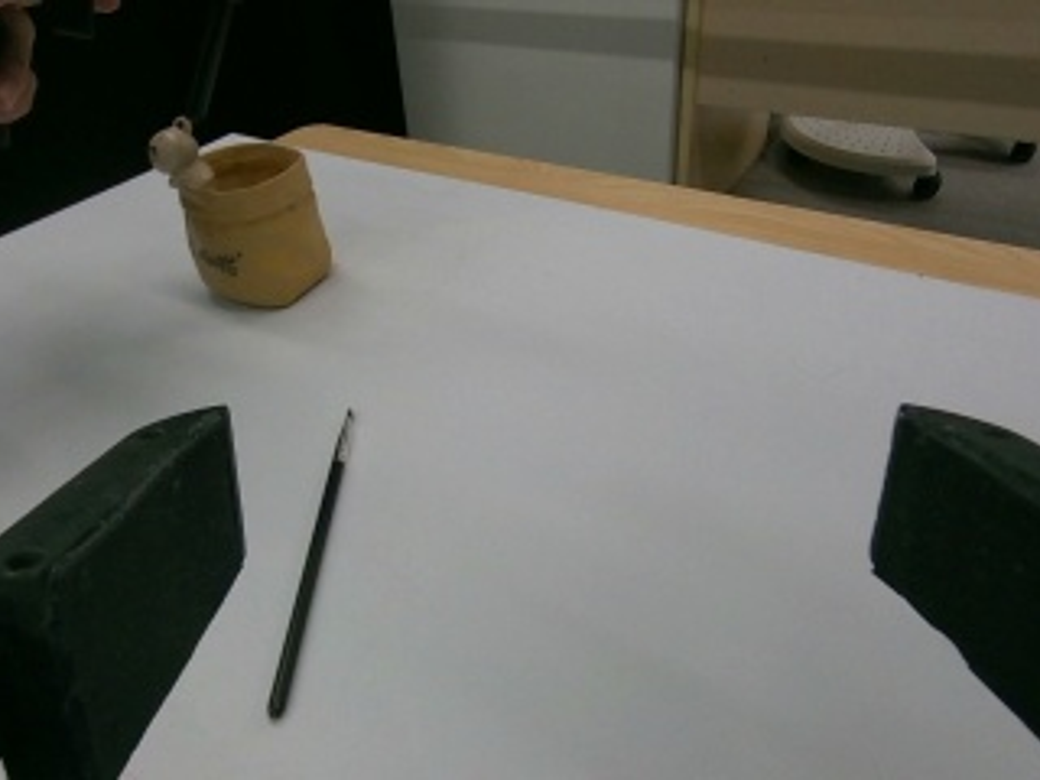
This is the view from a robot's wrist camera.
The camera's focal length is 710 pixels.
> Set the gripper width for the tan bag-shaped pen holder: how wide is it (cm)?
About 7.6cm.
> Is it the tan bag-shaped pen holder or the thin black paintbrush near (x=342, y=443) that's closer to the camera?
The thin black paintbrush.
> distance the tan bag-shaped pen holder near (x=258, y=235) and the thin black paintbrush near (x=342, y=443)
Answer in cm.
About 14.6cm.
